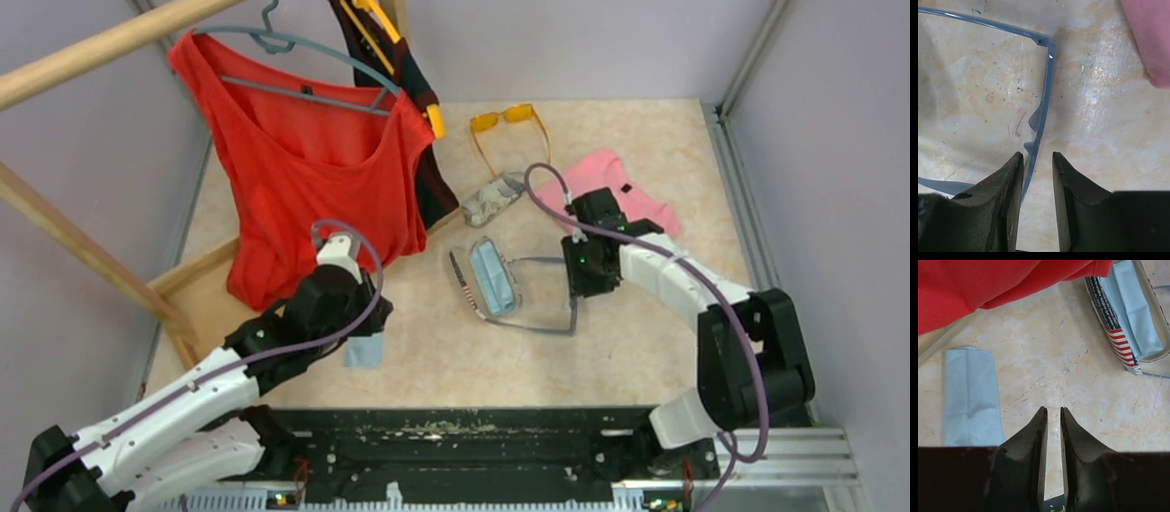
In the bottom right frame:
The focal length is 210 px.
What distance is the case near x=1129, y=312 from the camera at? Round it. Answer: 11 inches.
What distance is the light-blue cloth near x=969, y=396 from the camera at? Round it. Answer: 9 inches.
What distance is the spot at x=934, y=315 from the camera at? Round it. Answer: 7 inches.
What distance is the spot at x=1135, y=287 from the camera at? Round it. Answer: 11 inches.
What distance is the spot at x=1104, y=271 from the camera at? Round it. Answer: 6 inches.
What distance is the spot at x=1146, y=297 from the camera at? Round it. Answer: 11 inches.
